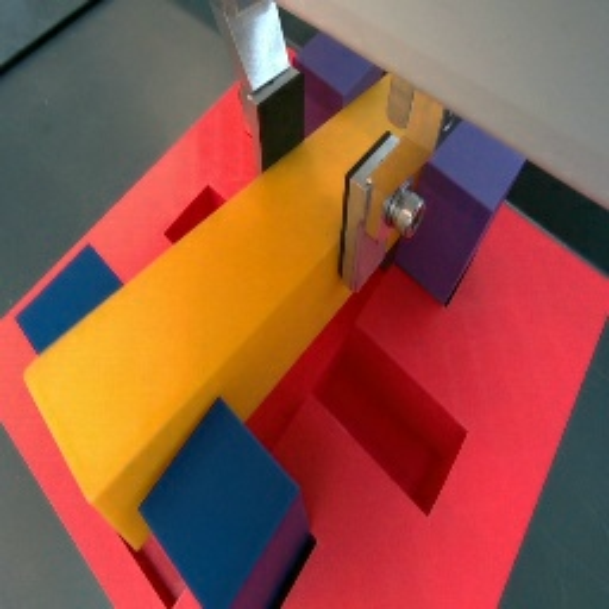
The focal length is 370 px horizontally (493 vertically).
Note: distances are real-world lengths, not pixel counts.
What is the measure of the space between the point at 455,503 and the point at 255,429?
0.291ft

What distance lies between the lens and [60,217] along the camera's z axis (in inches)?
10.62

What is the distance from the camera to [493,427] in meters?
0.163

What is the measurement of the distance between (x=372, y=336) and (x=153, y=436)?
11.3 cm

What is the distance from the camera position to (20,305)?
18.4 centimetres

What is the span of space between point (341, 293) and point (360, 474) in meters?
0.059

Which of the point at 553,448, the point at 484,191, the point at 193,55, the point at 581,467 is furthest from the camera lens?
the point at 193,55

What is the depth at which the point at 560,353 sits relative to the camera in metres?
0.174

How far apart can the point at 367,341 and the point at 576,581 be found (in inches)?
5.71

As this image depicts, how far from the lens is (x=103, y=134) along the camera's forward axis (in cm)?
29.8

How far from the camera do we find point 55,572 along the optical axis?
0.192 m

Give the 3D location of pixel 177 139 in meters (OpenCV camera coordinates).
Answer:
(-0.097, -0.099, 0.296)

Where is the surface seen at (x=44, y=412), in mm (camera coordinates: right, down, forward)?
(-65, 21, 95)

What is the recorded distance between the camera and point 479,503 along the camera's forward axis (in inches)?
5.98

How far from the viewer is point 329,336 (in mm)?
188

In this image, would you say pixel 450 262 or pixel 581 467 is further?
pixel 581 467

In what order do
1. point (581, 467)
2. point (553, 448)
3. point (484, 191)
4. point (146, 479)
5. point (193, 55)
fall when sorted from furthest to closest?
point (193, 55), point (581, 467), point (553, 448), point (484, 191), point (146, 479)

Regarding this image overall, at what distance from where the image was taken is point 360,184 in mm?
104

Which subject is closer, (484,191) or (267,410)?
(484,191)

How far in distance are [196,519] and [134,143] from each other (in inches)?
10.41

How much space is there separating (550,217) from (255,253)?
23.7cm

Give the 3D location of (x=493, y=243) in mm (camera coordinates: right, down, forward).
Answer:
(104, -24, 196)

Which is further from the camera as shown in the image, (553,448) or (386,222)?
(553,448)
